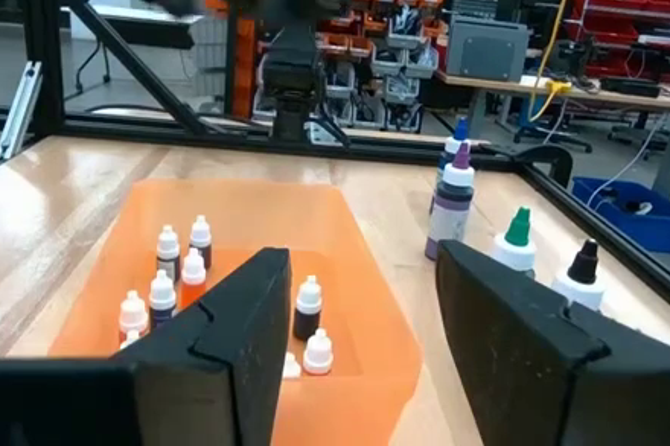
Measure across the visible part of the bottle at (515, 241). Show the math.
Actual size ≈ 2.5 cm
Opposite edges: (493, 240), (531, 242)
Size in the image = √((531 - 493)² + (242 - 240)²) = 38 px
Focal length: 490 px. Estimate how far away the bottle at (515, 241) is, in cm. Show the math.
Distance from the camera = focal length × actual size / size in the image = 490 × 2.5 / 38 = 32.2 cm
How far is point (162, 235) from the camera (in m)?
0.402
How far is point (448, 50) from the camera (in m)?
2.198
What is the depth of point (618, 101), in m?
2.237
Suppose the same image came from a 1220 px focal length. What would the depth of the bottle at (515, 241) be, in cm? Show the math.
Distance from the camera = focal length × actual size / size in the image = 1220 × 2.5 / 38 = 80.3 cm
